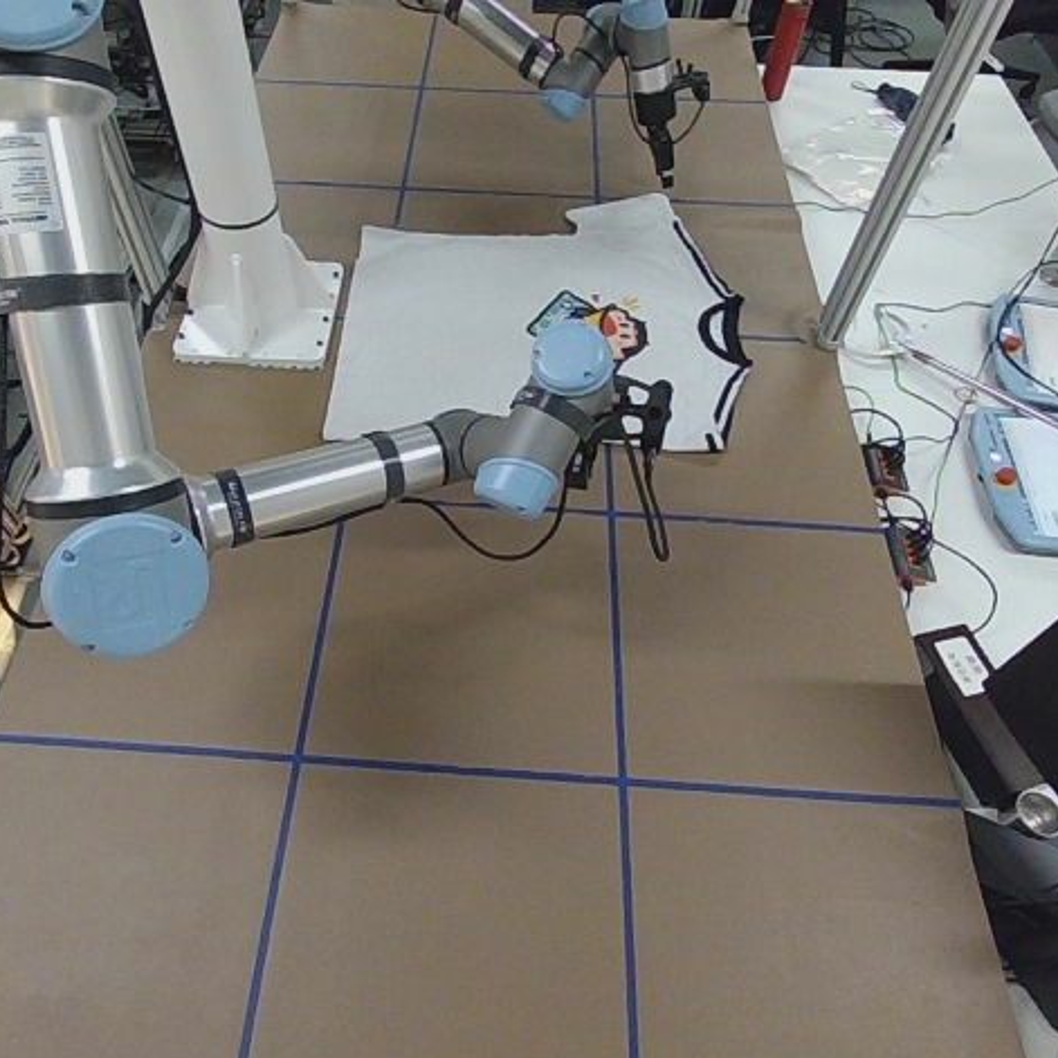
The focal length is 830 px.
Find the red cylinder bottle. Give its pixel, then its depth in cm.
(789, 37), 199.8 cm
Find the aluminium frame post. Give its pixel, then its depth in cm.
(910, 167), 115.8 cm
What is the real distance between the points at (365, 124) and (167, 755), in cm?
145.2
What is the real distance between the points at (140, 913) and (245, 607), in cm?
39.3
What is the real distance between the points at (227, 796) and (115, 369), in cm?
58.8
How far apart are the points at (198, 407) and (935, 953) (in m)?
1.235
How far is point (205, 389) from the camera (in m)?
1.381
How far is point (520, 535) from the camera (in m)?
1.217
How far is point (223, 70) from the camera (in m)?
1.091
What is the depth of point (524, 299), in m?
1.506
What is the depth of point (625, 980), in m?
0.885
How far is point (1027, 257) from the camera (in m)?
1.744
